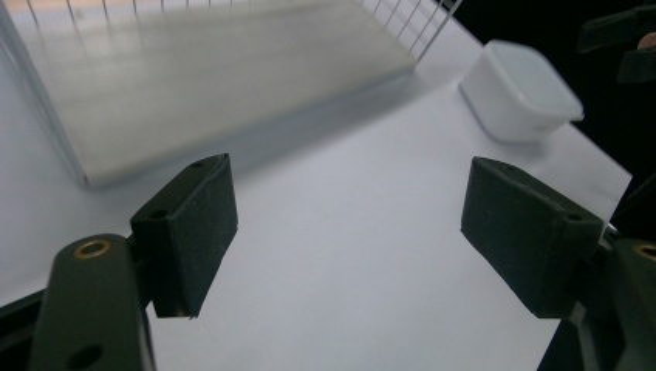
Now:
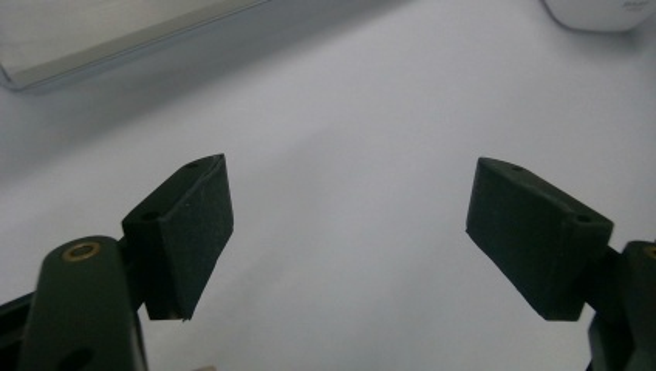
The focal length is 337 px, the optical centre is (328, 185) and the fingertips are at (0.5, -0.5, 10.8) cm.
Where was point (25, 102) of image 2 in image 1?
[92, 197]
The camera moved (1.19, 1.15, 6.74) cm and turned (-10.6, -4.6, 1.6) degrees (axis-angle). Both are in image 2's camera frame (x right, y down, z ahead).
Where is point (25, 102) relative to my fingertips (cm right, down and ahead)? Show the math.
In image 1: (92, 197)
Lens distortion: small
Corrected for the turn = (92, 197) rotated by (10.6, 4.6, -1.6) degrees = (128, 141)
Parallax in x = 128 - 25 = 103 px
Pixels from centre = 128 - 328 = -200 px
Depth = (focal length * move right - pixels from centre * move ahead) / parallax = (337 * 1.19 - (-200) * 6.74) / 103 = (401.03 - (-1348)) / 103 = 1749.03 / 103 = 17.0 cm
Right of the camera = (x - centre x) * depth / focal length = (25 - 328) * 17.0 / 337 = -15.3 cm
Down from the camera = (y - centre y) * depth / focal length = (102 - 185) * 17.0 / 337 = -4.2 cm
From the fingertips = (right, down, depth) - fingertips = (-15.3, -4.2, 17.0) - (0.5, -0.5, 10.8) = (-15.8, -3.7, 6.2) cm
If I closed now, would that point be between the fingertips? no
